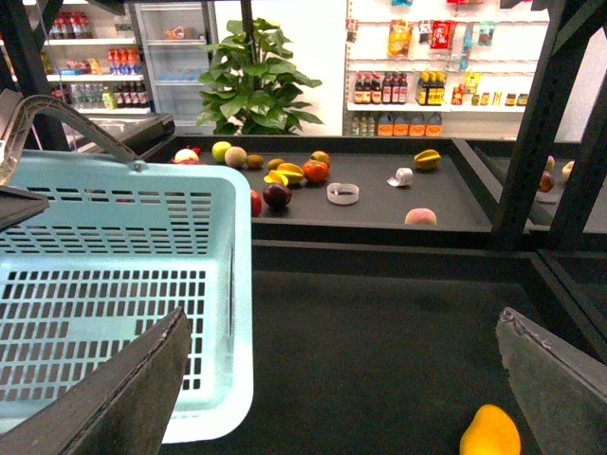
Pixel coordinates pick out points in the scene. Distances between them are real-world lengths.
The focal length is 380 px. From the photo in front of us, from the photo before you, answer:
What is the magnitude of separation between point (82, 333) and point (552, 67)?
32.11 inches

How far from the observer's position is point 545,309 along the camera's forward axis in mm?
699

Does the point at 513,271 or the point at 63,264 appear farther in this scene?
the point at 513,271

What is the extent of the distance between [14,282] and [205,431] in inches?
15.27

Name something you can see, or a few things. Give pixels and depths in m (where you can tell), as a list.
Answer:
- raised dark shelf (379, 203)
- mango (490, 433)
- starfruit (285, 172): 1.240 m
- white tape ring (341, 194)
- basket (232, 285)

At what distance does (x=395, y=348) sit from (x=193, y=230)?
1.323 feet

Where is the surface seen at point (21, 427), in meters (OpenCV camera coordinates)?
(-0.045, 0.031, 0.060)

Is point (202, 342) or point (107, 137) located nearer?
point (107, 137)

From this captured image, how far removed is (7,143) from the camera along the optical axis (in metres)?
0.262

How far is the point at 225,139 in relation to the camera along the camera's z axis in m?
1.551

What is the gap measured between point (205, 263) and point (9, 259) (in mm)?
256

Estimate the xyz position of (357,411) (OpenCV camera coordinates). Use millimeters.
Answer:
(79, 267, 558)

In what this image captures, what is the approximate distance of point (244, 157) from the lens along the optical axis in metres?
1.389

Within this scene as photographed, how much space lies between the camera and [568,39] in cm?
56.4

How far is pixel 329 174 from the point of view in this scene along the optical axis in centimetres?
131.2

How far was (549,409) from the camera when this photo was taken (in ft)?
0.262

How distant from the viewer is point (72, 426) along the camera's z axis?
0.200 feet

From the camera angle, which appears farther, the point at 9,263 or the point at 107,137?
the point at 9,263
